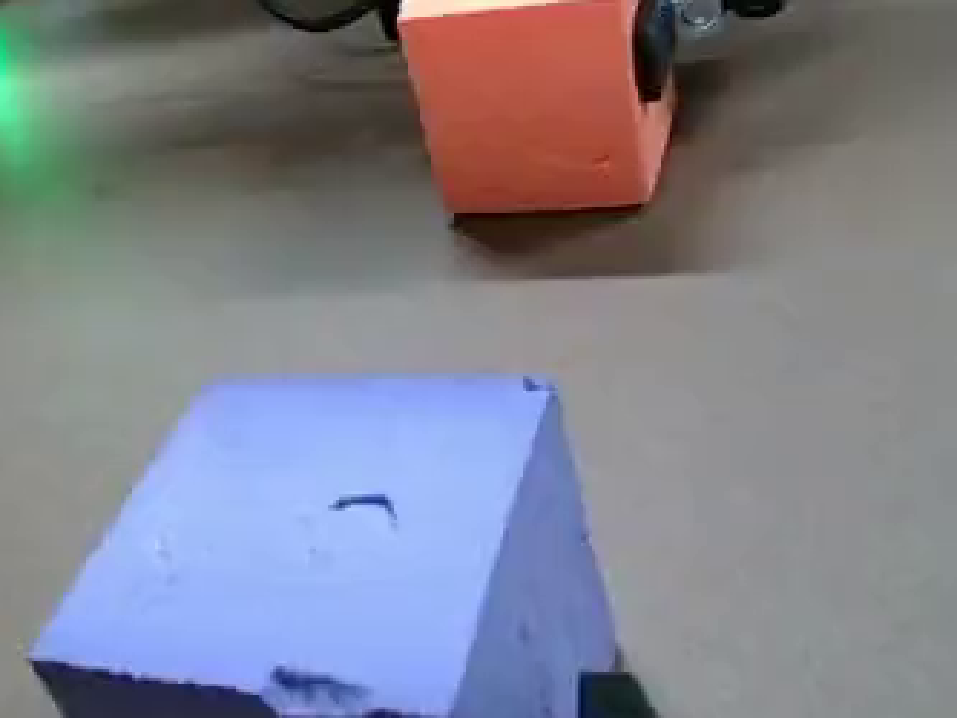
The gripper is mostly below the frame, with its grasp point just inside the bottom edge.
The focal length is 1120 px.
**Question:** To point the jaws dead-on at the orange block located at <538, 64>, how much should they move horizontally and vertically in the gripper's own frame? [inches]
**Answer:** It's 2.6 inches right and 3.9 inches up in the gripper's frame.

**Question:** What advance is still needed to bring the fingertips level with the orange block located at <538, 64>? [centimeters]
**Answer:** Estimated 15.0 centimeters.

